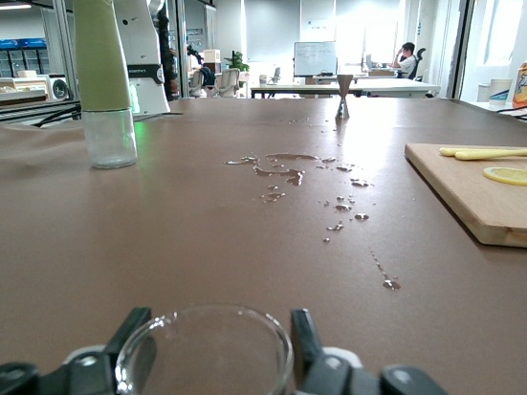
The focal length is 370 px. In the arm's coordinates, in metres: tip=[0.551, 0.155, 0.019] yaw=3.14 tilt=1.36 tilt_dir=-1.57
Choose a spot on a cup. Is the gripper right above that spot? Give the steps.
Cup: pixel (213, 361)
Going straight down, the gripper lands at: (226, 377)
Offset right in the image ≈ -0.003 m
Offset up in the image ≈ -0.017 m (measured parallel to the ground, though from here the point appears above the landing spot)
Image right, in the arm's axes = (cos(yaw), sin(yaw)) = (cos(3.14), sin(3.14)) = (-1.000, 0.002)
Image up, in the arm's axes = (-sin(yaw), cos(yaw)) = (-0.002, -1.000)
Move = offset right × image right + offset up × image up = -0.003 × (-1.000, 0.002) + (-0.017) × (-0.002, -1.000) = (0.003, 0.017) m
Goal = tip + move = (0.551, 0.155) + (0.003, 0.017) = (0.554, 0.172) m
Length of the move = √(0.003² + 0.017²) = 0.017 m
Lined up (within 0.02 m)? 0.017 < 0.02, so yes
